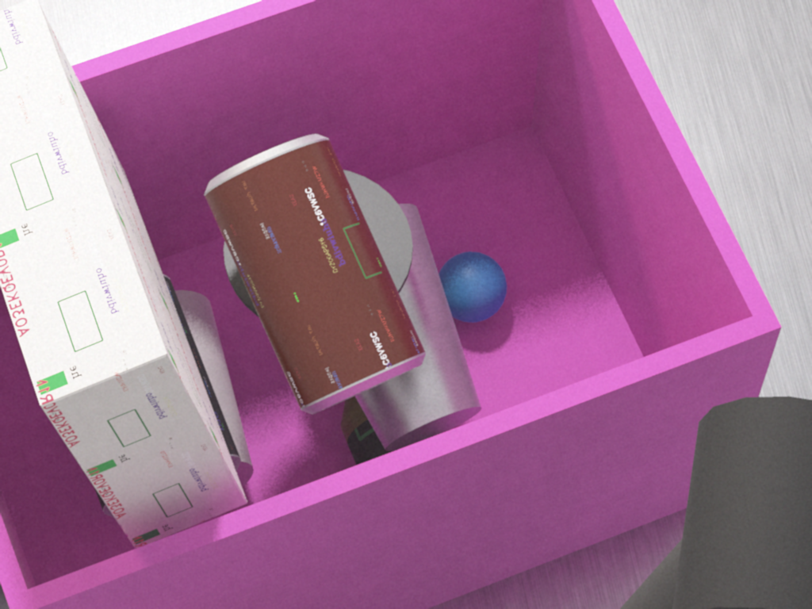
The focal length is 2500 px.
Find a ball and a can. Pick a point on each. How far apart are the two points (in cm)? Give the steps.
Ball: at (473, 286), depth ≈ 138.5 cm
Can: at (314, 272), depth ≈ 117.6 cm
Offset across the image ≈ 8.1 cm
Depth offset = 138.5 - 117.6 = 20.9 cm
Straight-line distance = √(offset across the image² + depth offset²) = √(8.1² + 20.9²) = 22.4 cm
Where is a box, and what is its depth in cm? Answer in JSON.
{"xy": [97, 301], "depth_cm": 106.9}
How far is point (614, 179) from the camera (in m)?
1.333
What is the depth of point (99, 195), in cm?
109.5
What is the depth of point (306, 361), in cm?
118.1
